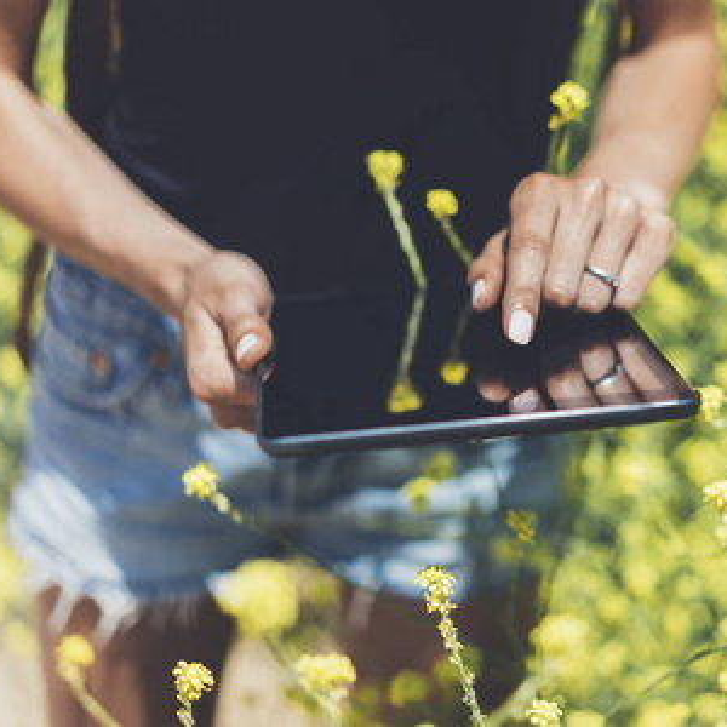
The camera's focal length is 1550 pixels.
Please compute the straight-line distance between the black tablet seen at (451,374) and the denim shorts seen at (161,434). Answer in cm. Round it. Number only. 23
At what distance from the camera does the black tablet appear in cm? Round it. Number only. 84
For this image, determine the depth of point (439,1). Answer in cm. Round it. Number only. 92
